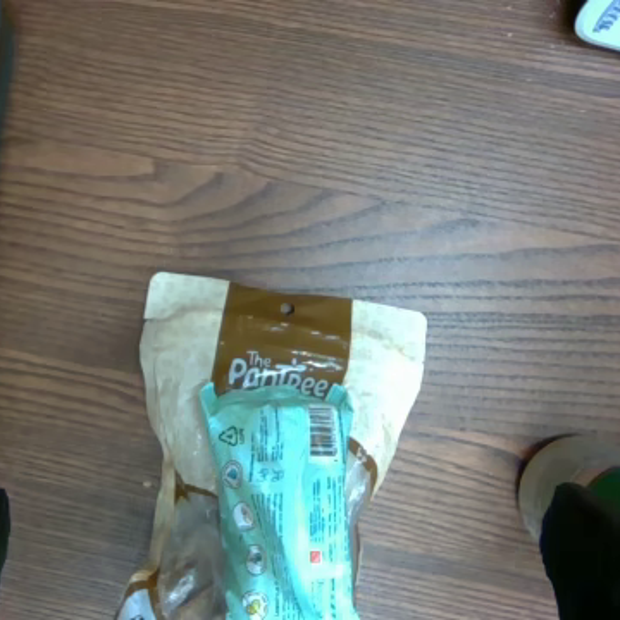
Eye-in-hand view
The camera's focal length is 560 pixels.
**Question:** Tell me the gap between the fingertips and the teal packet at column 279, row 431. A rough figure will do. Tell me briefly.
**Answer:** Roughly 172 millimeters.

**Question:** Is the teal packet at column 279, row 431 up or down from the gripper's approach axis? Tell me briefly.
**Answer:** Shift down.

